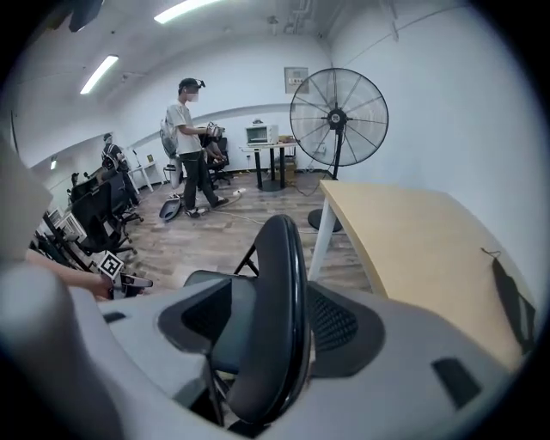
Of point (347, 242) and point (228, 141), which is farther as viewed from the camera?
point (228, 141)

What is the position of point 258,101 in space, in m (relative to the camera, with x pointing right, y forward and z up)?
(-0.171, 2.149, 2.437)

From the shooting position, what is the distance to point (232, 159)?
9.847 ft

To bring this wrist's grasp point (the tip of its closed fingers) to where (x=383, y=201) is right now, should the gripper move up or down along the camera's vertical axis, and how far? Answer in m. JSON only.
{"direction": "up", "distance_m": 0.116}

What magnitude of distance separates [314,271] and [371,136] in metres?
1.09

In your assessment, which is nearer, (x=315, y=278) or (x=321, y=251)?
(x=321, y=251)

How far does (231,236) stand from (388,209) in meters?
1.34

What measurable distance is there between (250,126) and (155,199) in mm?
2592

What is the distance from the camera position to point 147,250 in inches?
49.27

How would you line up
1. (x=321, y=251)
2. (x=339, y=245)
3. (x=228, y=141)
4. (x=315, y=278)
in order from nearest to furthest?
(x=321, y=251), (x=315, y=278), (x=339, y=245), (x=228, y=141)

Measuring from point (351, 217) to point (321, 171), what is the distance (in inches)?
120.26

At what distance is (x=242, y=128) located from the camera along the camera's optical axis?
2.57 metres

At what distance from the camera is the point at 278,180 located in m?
2.60

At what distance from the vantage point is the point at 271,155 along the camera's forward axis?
233.1cm

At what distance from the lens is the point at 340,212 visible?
34.7 centimetres

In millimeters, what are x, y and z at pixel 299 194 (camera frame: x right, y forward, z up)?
(536, 2060, 404)

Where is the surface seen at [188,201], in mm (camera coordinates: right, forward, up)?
(-1064, 1618, 245)

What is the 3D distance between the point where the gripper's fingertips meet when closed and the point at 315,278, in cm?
91.3

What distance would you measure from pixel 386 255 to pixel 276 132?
200.1 cm

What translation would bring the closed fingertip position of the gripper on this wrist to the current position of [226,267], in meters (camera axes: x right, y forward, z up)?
(-0.348, 0.981, -0.376)

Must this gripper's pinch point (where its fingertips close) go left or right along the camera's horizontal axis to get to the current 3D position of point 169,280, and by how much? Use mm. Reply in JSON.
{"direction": "left", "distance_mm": 881}

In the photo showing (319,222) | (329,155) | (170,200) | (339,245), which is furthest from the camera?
(170,200)

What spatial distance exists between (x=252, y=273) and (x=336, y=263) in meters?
0.73

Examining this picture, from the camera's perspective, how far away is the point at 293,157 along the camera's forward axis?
106.18 inches

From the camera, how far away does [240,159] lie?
9.856ft

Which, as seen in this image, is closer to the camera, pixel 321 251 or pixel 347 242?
pixel 321 251

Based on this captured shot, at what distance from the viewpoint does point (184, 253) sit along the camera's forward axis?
1.23m
